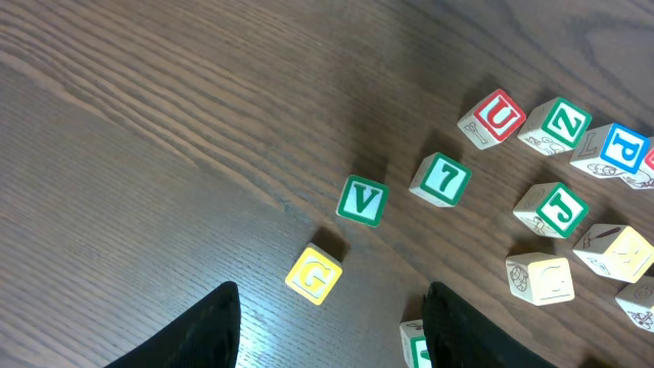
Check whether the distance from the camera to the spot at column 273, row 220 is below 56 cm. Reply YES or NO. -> YES.
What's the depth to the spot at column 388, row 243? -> Its depth is about 26.1 cm.
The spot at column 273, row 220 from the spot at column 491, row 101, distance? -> The distance is about 18.5 cm.
